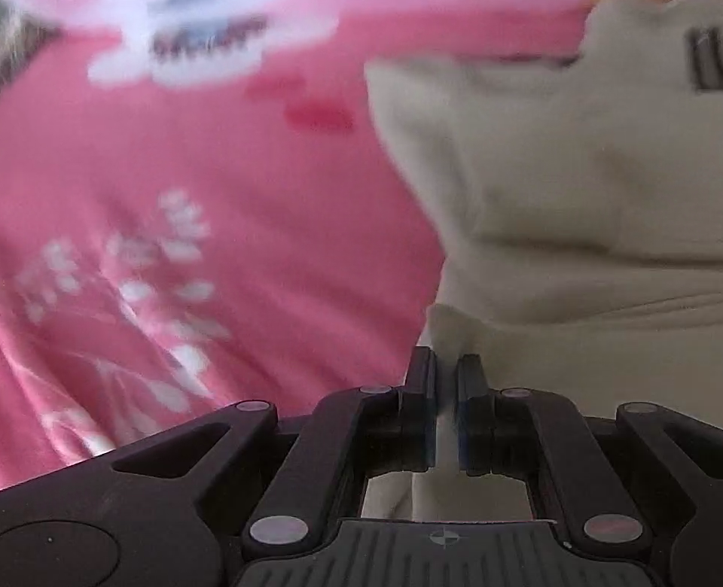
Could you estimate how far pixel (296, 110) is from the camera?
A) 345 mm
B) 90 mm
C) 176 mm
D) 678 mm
A
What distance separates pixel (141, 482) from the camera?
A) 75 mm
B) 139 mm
A
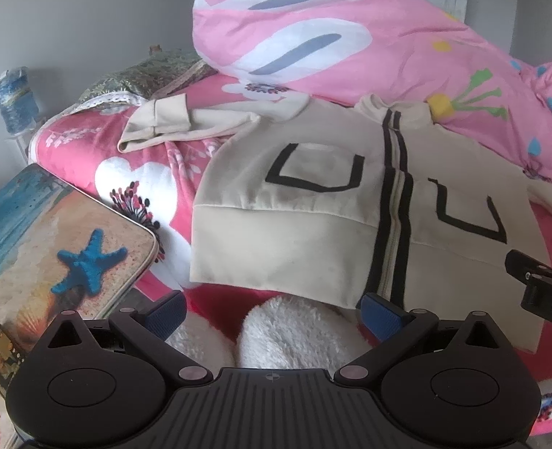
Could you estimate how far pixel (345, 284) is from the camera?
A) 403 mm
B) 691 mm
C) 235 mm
C
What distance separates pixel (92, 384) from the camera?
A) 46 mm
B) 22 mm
A
